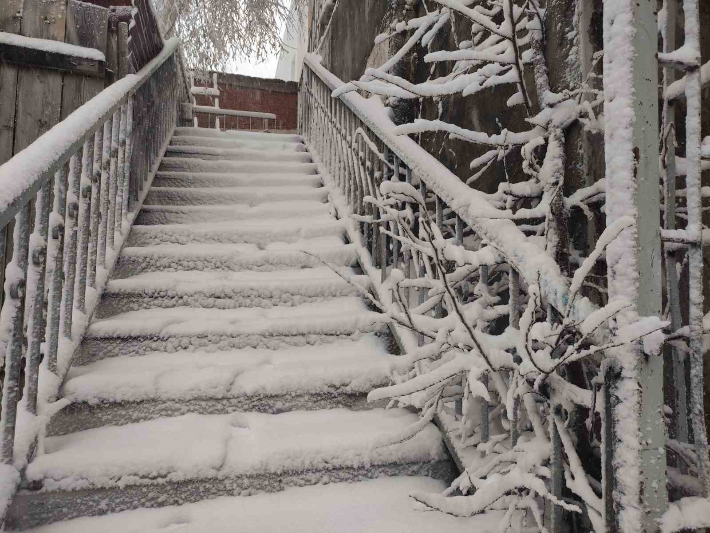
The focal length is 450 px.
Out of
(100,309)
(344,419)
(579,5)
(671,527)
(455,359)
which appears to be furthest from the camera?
(100,309)

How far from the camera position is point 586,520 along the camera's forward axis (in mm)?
1143

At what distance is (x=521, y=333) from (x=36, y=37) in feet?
9.06

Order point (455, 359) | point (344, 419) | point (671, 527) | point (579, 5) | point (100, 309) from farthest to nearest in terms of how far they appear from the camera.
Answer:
1. point (100, 309)
2. point (344, 419)
3. point (579, 5)
4. point (455, 359)
5. point (671, 527)

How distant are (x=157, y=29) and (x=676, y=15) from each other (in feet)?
12.3

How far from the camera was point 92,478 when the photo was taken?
53.2 inches

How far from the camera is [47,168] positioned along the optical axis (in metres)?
1.41

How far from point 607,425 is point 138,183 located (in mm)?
2899

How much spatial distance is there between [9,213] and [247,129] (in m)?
8.98

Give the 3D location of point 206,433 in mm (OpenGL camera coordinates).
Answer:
(-513, -576, -1545)

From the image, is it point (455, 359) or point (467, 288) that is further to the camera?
point (467, 288)

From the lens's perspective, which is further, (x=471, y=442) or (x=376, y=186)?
(x=376, y=186)

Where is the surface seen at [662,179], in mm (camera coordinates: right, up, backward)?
(703, 199, -1025)

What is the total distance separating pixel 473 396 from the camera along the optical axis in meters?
1.09

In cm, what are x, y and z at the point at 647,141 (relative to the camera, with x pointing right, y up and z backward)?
(56, 24, -87)

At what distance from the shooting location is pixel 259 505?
1396 mm

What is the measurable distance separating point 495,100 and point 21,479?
84.3 inches

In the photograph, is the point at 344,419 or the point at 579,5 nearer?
the point at 579,5

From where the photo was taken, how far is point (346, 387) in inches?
69.7

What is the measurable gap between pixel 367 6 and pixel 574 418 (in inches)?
147

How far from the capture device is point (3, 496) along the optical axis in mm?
1206

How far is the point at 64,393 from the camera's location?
5.24 feet

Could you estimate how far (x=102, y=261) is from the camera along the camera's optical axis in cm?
216
